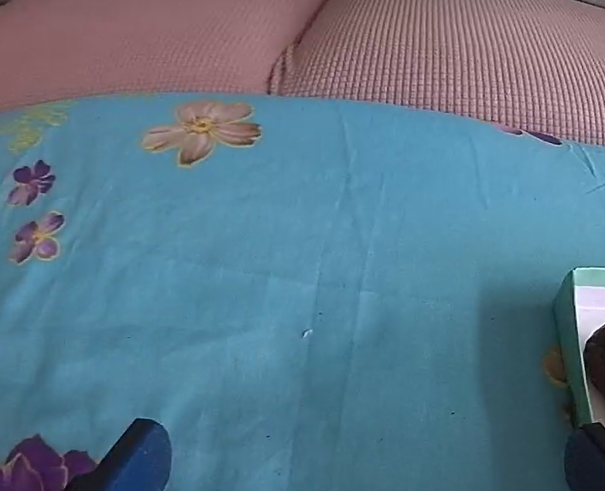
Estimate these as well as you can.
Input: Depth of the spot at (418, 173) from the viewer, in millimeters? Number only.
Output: 297
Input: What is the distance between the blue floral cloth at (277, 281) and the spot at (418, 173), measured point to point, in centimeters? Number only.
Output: 12.0
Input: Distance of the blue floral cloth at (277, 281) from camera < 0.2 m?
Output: no
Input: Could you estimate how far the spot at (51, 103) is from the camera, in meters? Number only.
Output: 0.390
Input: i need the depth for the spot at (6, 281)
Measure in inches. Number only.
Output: 9.9
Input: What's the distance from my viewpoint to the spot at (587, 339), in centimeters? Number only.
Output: 20.8
